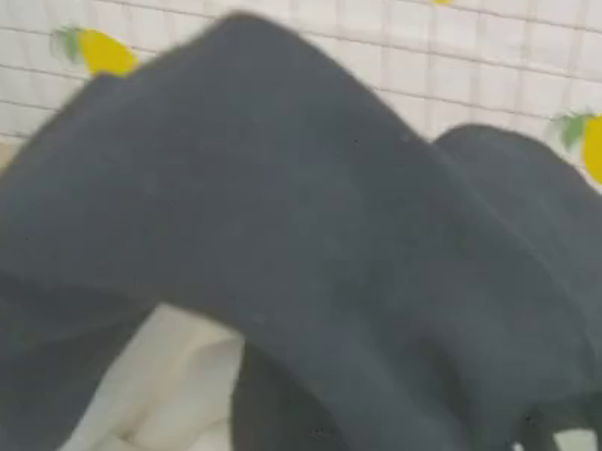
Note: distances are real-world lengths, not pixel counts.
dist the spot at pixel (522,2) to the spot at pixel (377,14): 5.9 inches.
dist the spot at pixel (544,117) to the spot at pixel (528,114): 0.7 inches.
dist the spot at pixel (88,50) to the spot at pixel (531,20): 20.4 inches.
